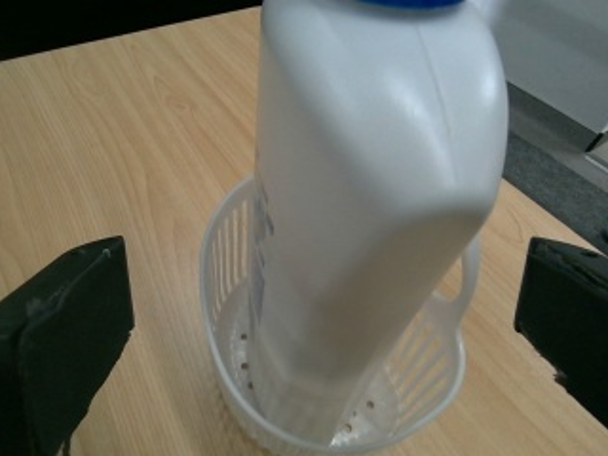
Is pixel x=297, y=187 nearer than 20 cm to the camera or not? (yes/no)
Yes
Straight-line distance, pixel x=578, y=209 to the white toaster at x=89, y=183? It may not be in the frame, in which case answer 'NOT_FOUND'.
NOT_FOUND
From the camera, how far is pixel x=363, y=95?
It's 7.7 cm away.
